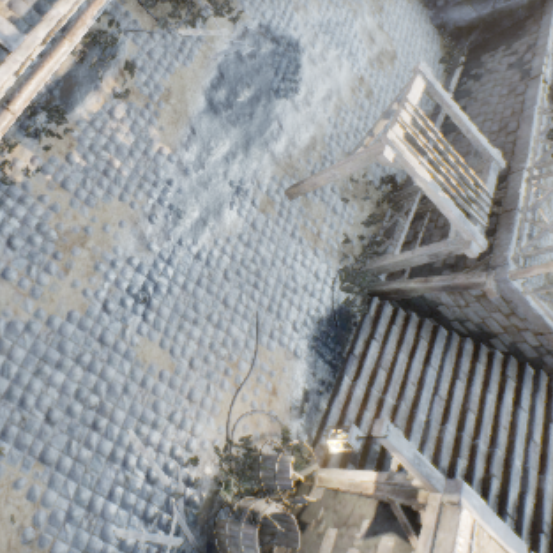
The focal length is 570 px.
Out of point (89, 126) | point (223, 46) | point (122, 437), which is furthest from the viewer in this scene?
point (223, 46)

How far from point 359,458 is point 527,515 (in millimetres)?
3040

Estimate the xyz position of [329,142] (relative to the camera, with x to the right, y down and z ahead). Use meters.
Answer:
(1.35, -3.67, 15.21)

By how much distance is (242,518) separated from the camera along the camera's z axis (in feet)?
32.6

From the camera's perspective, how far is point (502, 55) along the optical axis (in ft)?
64.8

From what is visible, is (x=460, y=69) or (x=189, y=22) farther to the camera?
(x=460, y=69)

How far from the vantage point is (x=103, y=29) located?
11.0 meters

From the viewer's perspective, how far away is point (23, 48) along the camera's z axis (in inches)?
193

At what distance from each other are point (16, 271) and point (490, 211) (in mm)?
10869

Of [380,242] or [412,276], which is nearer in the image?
[412,276]

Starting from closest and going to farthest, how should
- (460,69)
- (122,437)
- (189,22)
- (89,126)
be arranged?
1. (122,437)
2. (89,126)
3. (189,22)
4. (460,69)

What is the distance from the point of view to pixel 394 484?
10.5 meters

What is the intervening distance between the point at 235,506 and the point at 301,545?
137cm

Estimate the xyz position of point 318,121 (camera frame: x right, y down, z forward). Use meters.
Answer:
(1.09, -4.24, 15.14)

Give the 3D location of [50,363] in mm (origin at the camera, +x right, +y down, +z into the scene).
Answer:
(-3660, 1364, 8973)

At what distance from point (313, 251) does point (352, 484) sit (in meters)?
5.02

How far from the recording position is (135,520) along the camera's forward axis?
949 cm

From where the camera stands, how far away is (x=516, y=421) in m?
13.4

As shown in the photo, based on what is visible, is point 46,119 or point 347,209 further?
point 347,209

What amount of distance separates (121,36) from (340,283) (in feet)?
25.1

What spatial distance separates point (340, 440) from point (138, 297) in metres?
4.07

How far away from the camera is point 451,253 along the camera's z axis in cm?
1300

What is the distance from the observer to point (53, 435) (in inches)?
347
